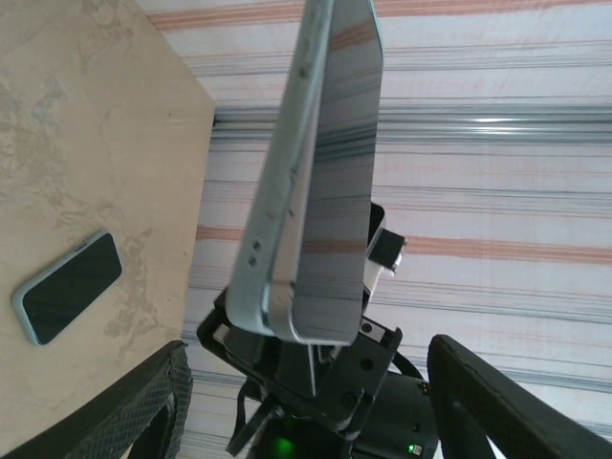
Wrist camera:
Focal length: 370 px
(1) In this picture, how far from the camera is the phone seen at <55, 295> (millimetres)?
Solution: 414 millimetres
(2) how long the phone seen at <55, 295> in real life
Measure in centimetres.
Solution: 14.4 centimetres
